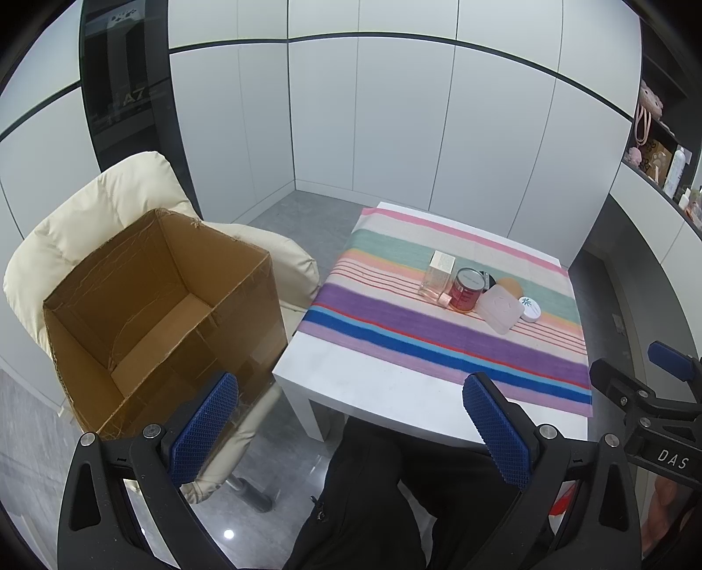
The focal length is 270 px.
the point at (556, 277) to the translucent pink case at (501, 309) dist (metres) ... 0.283
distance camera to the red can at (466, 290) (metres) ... 0.423
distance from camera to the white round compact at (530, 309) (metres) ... 0.443
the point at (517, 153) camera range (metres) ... 0.950
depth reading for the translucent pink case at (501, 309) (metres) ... 0.433
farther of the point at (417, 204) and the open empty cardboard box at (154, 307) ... point at (417, 204)
